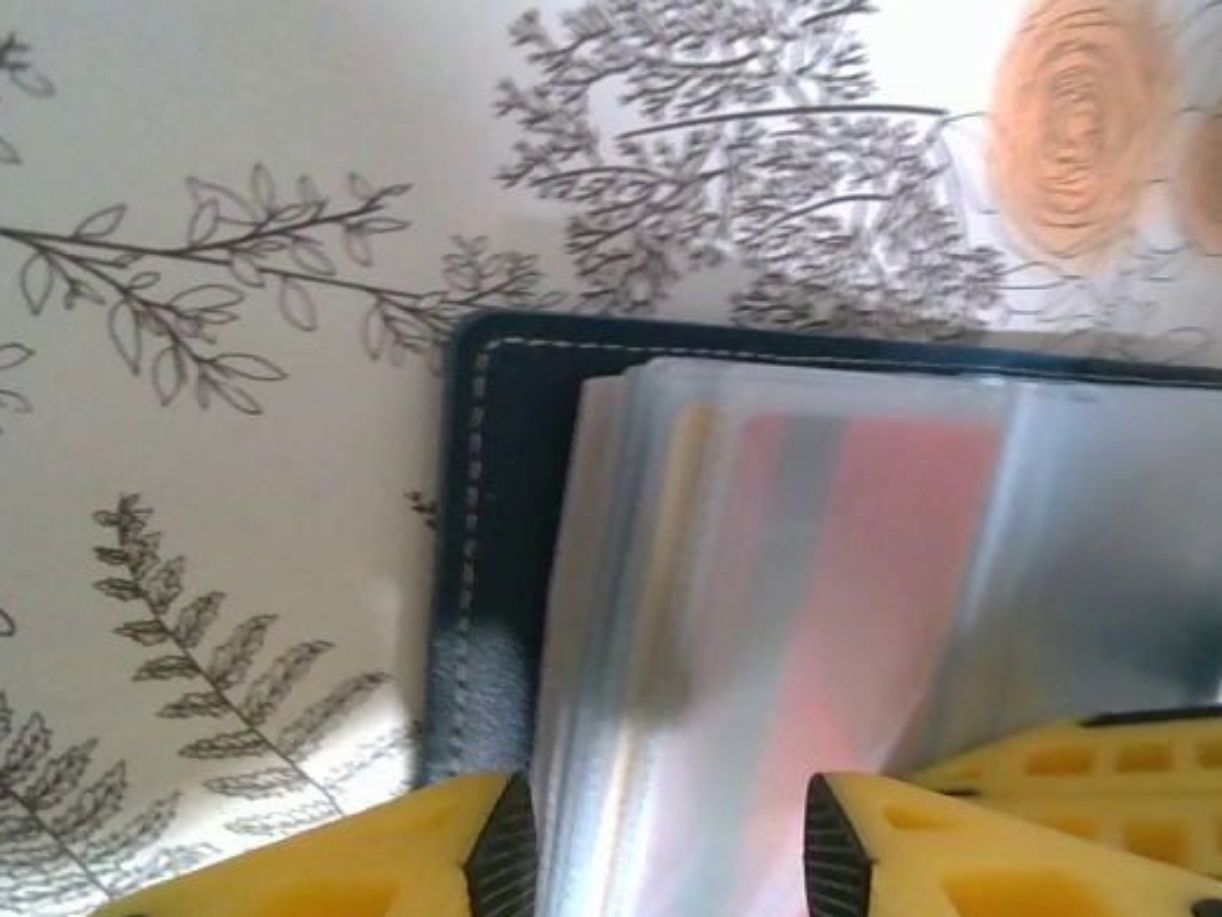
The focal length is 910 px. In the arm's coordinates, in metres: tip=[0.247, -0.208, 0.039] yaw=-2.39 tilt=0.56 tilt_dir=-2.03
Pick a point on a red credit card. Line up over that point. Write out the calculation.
Red credit card: pixel (892, 584)
Spot straight below the gripper: (601, 742)
Error right in the image ≈ 0.046 m
Error up in the image ≈ 0.011 m
Image right, in the arm's axes = (cos(yaw), sin(yaw)) = (cos(-2.39), sin(-2.39)) = (-0.731, -0.683)
Image up, in the arm's axes = (-sin(yaw), cos(yaw)) = (0.683, -0.731)
Move = error right × image right + error up × image up = 0.046 × (-0.731, -0.683) + 0.011 × (0.683, -0.731) = (-0.026, -0.039) m
Goal = tip + move = (0.247, -0.208) + (-0.026, -0.039) = (0.221, -0.247) m
Length of the move = √((-0.026)² + (-0.039)²) = 0.047 m
Already lined up (within 0.02 m)? 0.047 ≥ 0.02, so no
